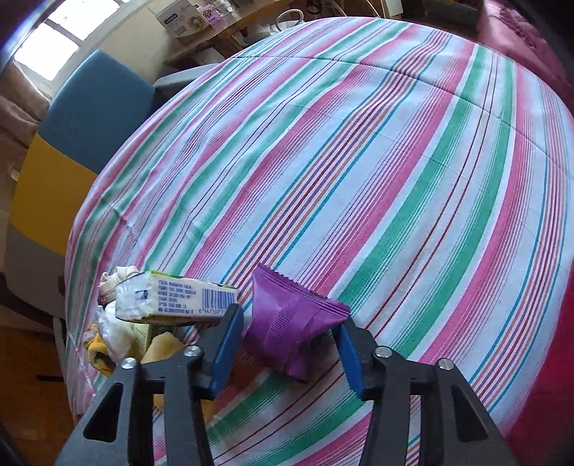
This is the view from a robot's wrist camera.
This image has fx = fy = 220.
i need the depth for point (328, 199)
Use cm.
14.8 cm
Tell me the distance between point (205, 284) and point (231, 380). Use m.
0.078 m
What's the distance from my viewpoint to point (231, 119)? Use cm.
21.9 cm
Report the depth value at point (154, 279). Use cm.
9.6 cm
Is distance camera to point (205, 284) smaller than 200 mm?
yes
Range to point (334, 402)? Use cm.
10.9 cm
